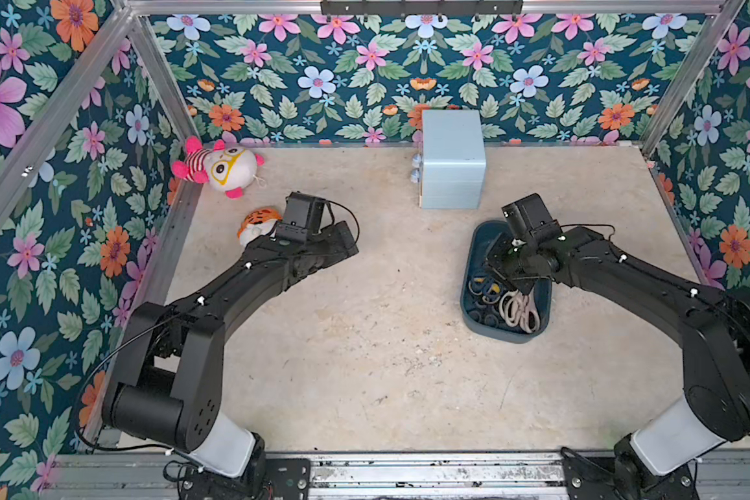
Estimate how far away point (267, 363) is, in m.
0.883
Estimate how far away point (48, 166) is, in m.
0.782
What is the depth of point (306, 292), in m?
0.975
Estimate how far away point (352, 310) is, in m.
0.946
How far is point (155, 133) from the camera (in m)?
1.107
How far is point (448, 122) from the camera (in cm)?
104.8
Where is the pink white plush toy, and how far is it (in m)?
(231, 170), 1.088 m
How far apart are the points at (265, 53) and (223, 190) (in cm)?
32.5
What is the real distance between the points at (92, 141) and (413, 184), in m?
0.666
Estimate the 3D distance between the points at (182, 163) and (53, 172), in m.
0.341
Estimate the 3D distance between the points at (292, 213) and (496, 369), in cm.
47.6
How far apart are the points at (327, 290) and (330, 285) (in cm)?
1.2
